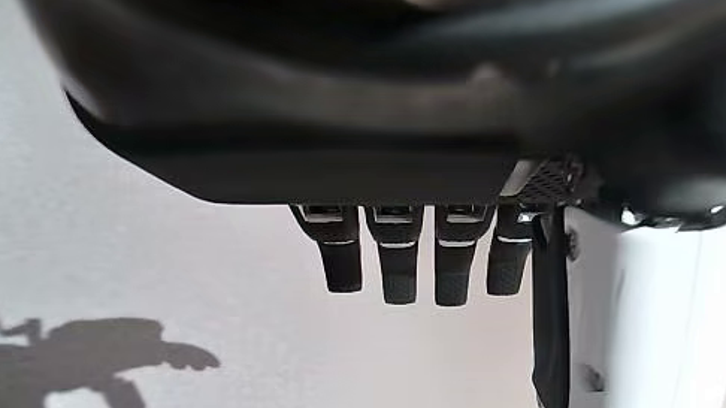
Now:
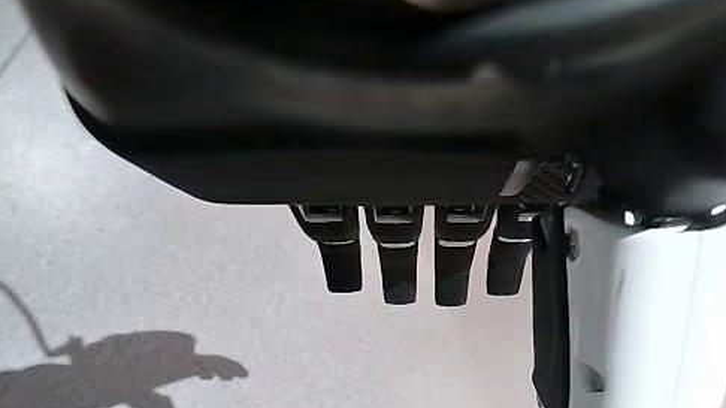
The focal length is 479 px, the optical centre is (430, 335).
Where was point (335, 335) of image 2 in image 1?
[237, 250]
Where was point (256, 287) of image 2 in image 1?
[139, 196]
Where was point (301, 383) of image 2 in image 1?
[200, 299]
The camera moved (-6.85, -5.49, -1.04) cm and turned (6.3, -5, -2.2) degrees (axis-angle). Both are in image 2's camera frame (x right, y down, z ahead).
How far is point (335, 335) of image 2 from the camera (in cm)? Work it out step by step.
Same point in image 1: (237, 250)
Lens distortion: small
Corrected for the turn = (237, 250) rotated by (-6.3, 5, 2.2) degrees = (289, 299)
Shift in x = 289 - 335 = -46 px
Pixels from centre = 289 - 430 = -141 px
Depth = (focal length * move right - pixels from centre * move ahead) / shift = (479 * (-6.85) - (-141) * (-1.04)) / (-46) = (-3281.15 - 146.64) / (-46) = -3427.79 / (-46) = 74.5 cm
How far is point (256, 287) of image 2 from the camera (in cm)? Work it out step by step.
Same point in image 1: (139, 196)
Lens distortion: small
Corrected for the turn = (139, 196) rotated by (-6.3, 5, 2.2) degrees = (204, 247)
Shift in x = 204 - 256 = -52 px
Pixels from centre = 204 - 430 = -226 px
Depth = (focal length * move right - pixels from centre * move ahead) / shift = (479 * (-6.85) - (-226) * (-1.04)) / (-52) = (-3281.15 - 235.04) / (-52) = -3516.19 / (-52) = 67.6 cm
